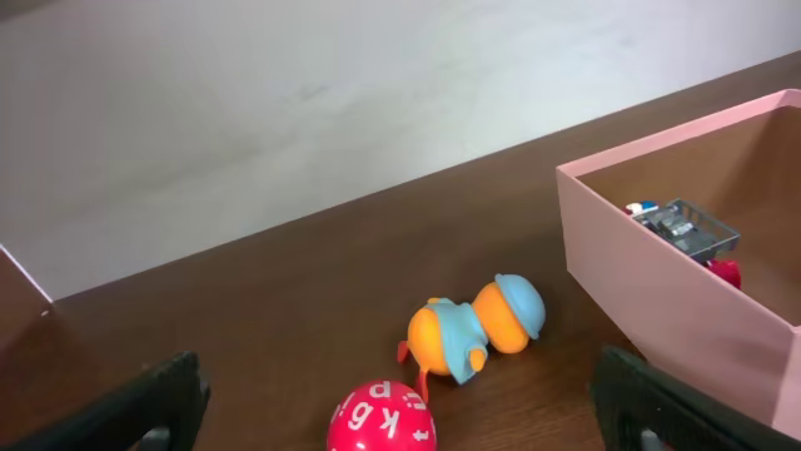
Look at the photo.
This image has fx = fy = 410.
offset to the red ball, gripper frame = Left: 0.01 m / down: 0.11 m / forward: 0.07 m
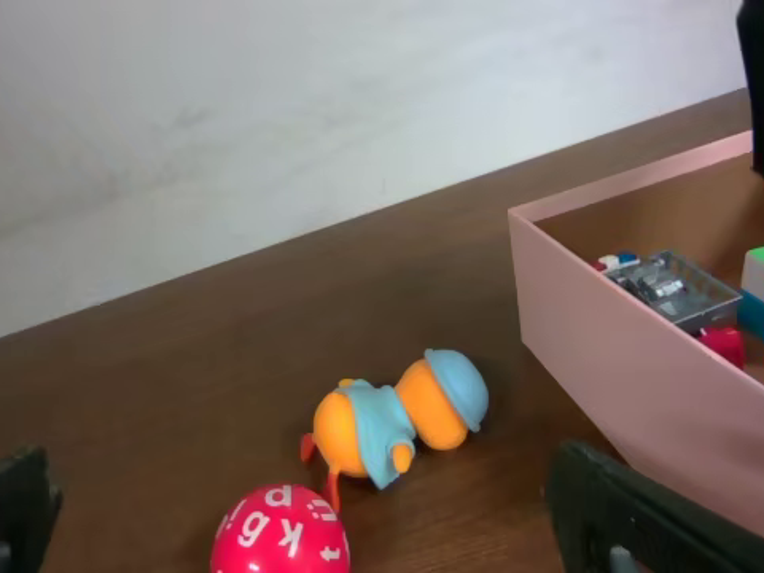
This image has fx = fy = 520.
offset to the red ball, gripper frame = Left: 0.01 m / down: 0.11 m / forward: 0.07 m
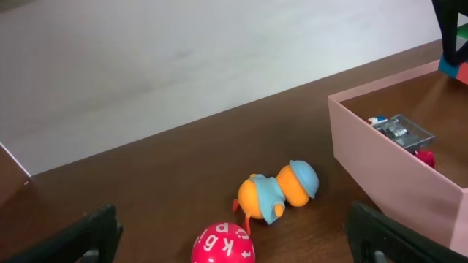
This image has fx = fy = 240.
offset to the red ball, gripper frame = Left: 0.01 m / down: 0.11 m / forward: 0.08 m
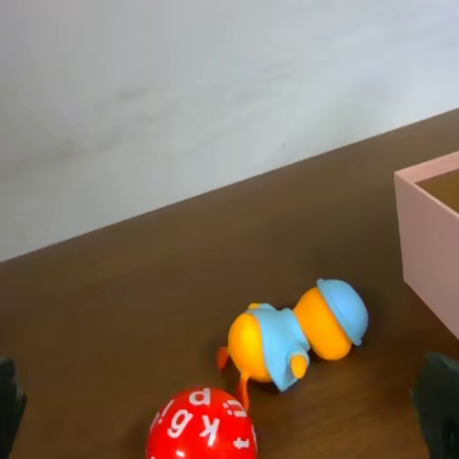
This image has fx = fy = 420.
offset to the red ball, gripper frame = Left: 0.01 m / down: 0.11 m / forward: 0.08 m
